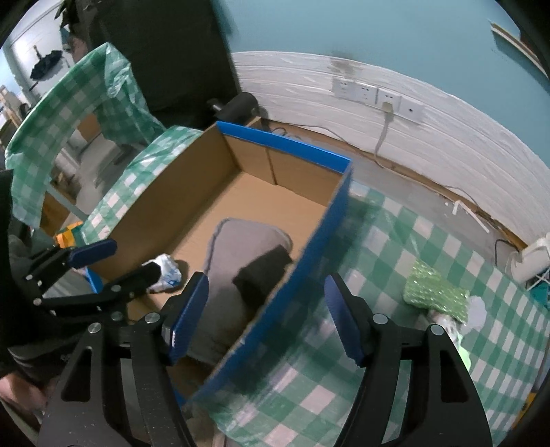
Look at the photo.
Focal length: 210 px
What's the z-distance of the spot at pixel (109,202) from the camera? Use a full sentence.
In camera coordinates, the spot at pixel (109,202) has a depth of 37 centimeters.
What's the z-distance of the spot at pixel (155,156) from the camera? Use a full sentence.
In camera coordinates, the spot at pixel (155,156) has a depth of 44 centimeters.
What's the z-distance of the spot at pixel (303,211) from the camera? Use a full sentence.
In camera coordinates, the spot at pixel (303,211) has a depth of 30 centimeters.
What's the z-distance of the spot at pixel (302,266) from the camera? Use a full sentence.
In camera coordinates, the spot at pixel (302,266) has a depth of 19 centimeters.
What's the z-distance of the spot at pixel (377,115) from the camera? Use a full sentence.
In camera coordinates, the spot at pixel (377,115) has a depth of 61 centimeters.
What's the z-distance of the spot at pixel (127,158) from the camera? Use a full sentence.
In camera coordinates, the spot at pixel (127,158) has a depth of 119 centimeters.
